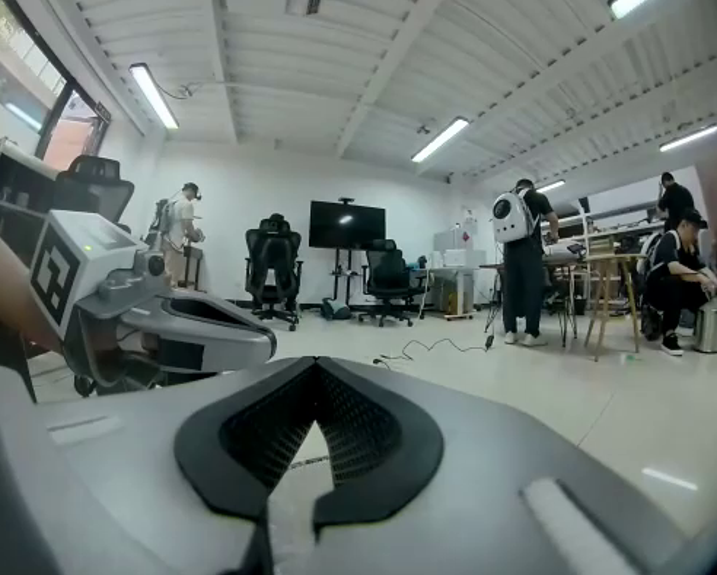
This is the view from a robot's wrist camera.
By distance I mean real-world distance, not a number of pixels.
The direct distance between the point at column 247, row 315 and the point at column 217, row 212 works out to 3.56 m.
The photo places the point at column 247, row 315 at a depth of 0.16 m.
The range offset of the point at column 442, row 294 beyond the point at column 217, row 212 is 1.08 m.
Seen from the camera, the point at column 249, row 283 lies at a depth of 1.94 m.
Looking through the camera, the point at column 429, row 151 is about 2.90 m away.
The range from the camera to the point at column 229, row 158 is 2.82 m.
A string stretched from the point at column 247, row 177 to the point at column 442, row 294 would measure 3.88 m.
